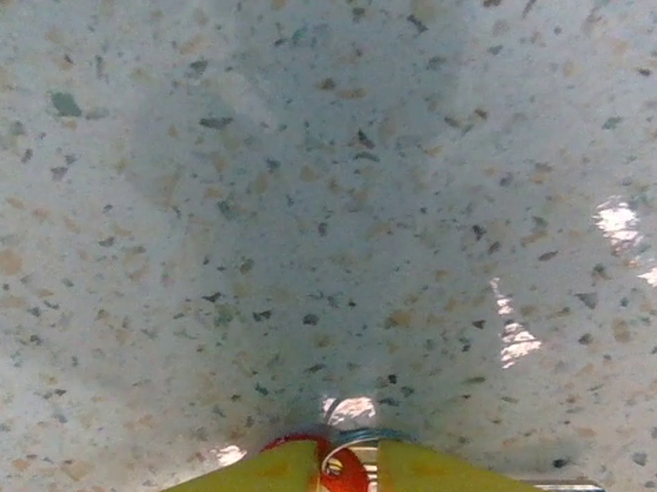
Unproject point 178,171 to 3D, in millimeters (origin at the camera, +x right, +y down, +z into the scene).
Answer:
(-22, -11, 79)

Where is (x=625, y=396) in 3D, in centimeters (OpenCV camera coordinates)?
(5.1, 2.6, 8.9)

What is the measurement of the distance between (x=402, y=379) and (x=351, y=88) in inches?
1.86

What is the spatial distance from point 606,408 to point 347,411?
1.76 inches

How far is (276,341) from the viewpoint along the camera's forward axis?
88mm

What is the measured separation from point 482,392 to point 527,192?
0.035 meters

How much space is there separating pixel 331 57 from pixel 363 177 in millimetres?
17

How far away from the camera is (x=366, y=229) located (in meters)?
0.081

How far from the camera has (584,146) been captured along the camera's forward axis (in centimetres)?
7.7

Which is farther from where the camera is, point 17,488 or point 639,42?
point 17,488

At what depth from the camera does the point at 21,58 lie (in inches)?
2.96

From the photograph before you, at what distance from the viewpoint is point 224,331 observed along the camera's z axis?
0.288 feet

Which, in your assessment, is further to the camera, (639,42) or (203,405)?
(203,405)

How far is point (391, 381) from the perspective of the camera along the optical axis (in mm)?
90

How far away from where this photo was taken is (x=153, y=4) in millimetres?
72

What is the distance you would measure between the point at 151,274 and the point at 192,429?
2.9 cm

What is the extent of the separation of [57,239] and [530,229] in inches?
2.84

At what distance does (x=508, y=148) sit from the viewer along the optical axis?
3.03 inches

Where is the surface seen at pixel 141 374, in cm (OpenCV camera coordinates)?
(-3.1, 2.2, 9.1)

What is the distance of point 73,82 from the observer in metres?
0.076
